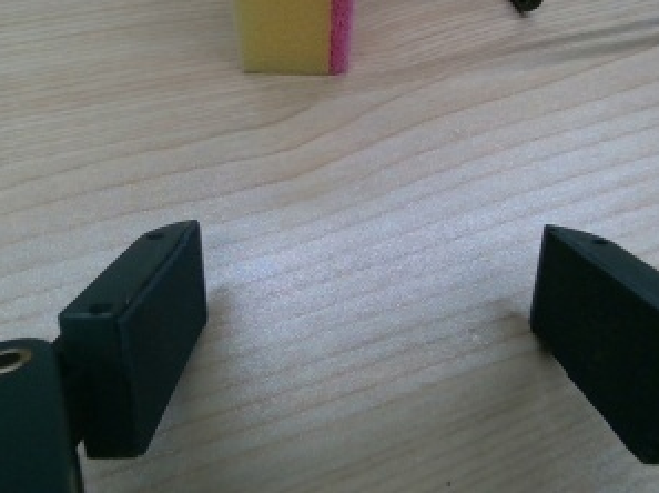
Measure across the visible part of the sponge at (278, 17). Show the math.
Actual span ≈ 2.9 cm
Endpoints: (236, 17), (349, 17)
Span in the image = 349 - 236 = 113 px
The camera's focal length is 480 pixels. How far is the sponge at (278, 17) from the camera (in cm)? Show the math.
Distance = focal length * actual span / span in the image = 480 * 2.9 / 113 = 12.3 cm
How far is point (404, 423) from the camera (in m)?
0.097
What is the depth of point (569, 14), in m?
0.155
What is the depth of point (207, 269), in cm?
11.2
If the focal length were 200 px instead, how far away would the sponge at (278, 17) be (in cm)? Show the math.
Distance = focal length * actual span / span in the image = 200 * 2.9 / 113 = 5.1 cm
